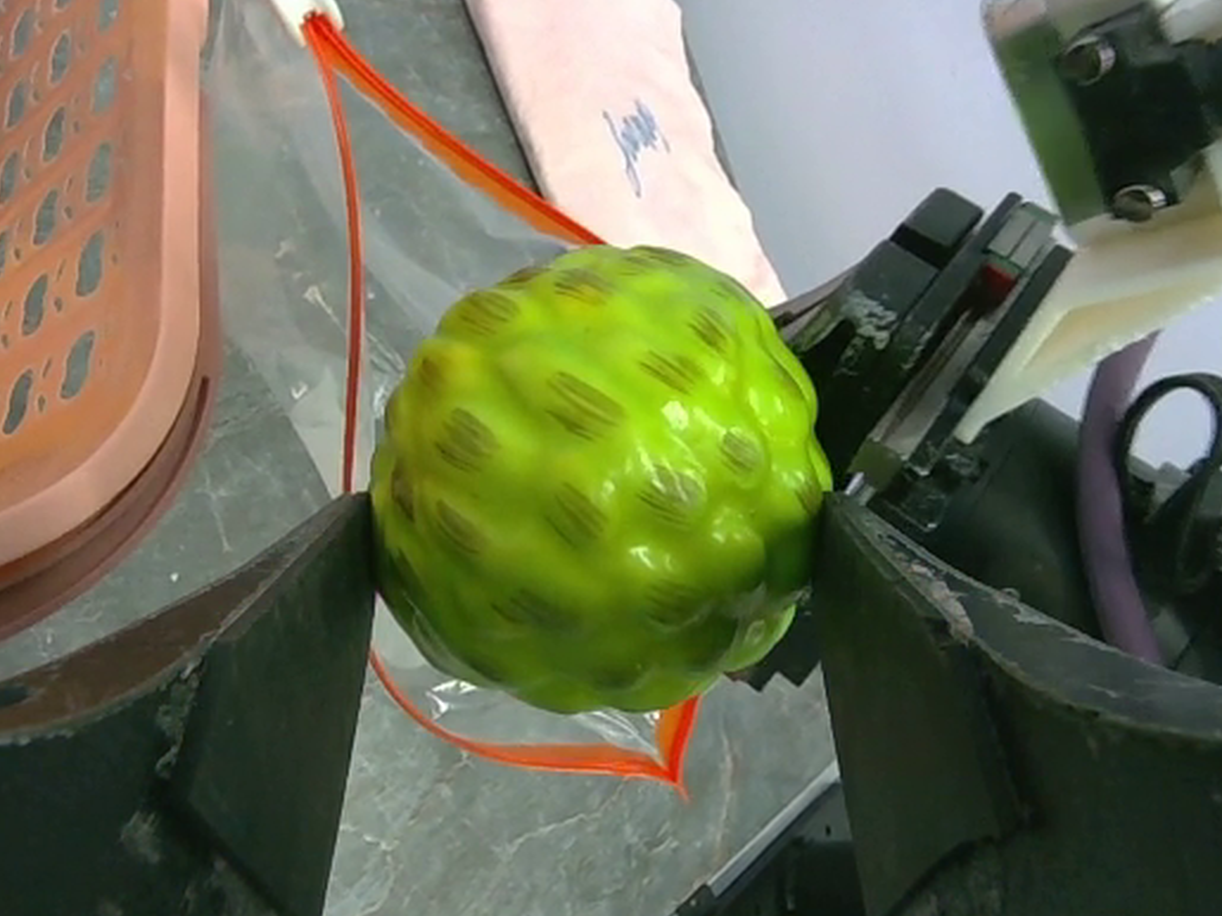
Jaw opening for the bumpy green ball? 7 centimeters
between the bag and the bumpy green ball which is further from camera the bag
